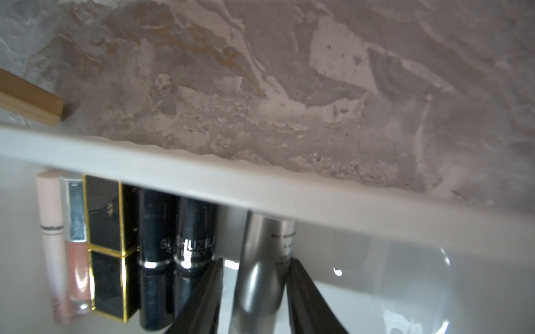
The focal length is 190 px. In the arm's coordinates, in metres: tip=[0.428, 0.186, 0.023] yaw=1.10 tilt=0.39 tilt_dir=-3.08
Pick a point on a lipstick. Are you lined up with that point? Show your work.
Lipstick: pixel (158, 203)
Spot straight below the gripper: (266, 272)
Gap right in the picture ≈ -0.049 m
Gap up in the picture ≈ 0.035 m
Picture right, in the arm's axes = (cos(yaw), sin(yaw)) = (cos(1.10), sin(1.10)) = (0.454, 0.891)
Picture up, in the arm's axes = (-sin(yaw), cos(yaw)) = (-0.891, 0.454)
Move = gap right * picture right + gap up * picture up = -0.049 * (0.454, 0.891) + 0.035 * (-0.891, 0.454) = (-0.053, -0.028) m
New position = tip + move = (0.428, 0.186) + (-0.053, -0.028) = (0.375, 0.158) m
Length of the move = sqrt((-0.053)^2 + (-0.028)^2) = 0.060 m
Lined up (within 0.02 m)? 0.060 >= 0.02, so no
